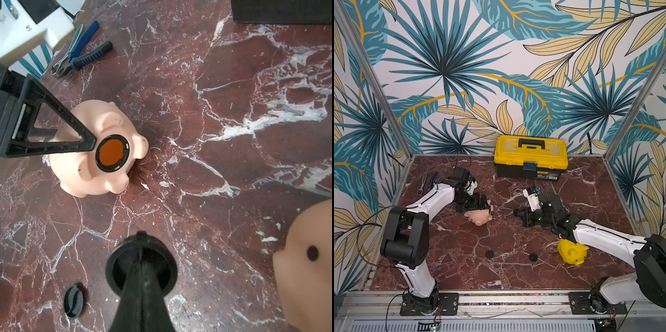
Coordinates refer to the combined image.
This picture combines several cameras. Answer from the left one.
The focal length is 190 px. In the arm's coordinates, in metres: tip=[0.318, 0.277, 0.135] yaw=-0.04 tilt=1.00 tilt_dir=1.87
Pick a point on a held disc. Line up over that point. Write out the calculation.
Held disc: pixel (119, 268)
Spot straight below the gripper: (195, 265)
Offset right in the image ≈ -0.009 m
Offset up in the image ≈ 0.001 m
Image right, in the arm's axes = (cos(yaw), sin(yaw)) = (cos(-0.04), sin(-0.04)) = (0.999, -0.040)
Image up, in the arm's axes = (-sin(yaw), cos(yaw)) = (0.040, 0.999)
Move = offset right * image right + offset up * image up = -0.009 * (0.999, -0.040) + 0.001 * (0.040, 0.999) = (-0.009, 0.001) m
Target = tip + move = (0.318, 0.277) + (-0.009, 0.001) = (0.309, 0.278) m
Length of the move = sqrt((-0.009)^2 + 0.001^2) = 0.009 m
Lined up to begin with (within 0.02 m)? 0.009 < 0.02, so yes
